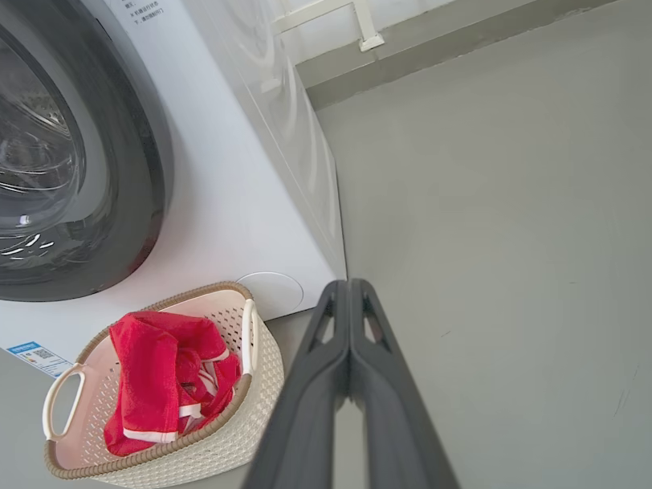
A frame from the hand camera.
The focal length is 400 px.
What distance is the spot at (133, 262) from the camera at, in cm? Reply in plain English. From the viewpoint of this photo, the spot at (133, 262) is 51.9 centimeters away.
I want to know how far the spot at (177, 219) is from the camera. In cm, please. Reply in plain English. The distance from the camera to the spot at (177, 219) is 52.4 centimeters.
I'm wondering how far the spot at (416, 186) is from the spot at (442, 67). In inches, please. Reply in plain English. The spot at (442, 67) and the spot at (416, 186) sit about 22.0 inches from each other.
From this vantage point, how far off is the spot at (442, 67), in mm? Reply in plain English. Seen from the camera, the spot at (442, 67) lies at a depth of 1179 millimeters.
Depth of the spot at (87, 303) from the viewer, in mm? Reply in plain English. The distance between the lens and the spot at (87, 303) is 626 millimeters.
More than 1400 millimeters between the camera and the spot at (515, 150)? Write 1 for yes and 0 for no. 0
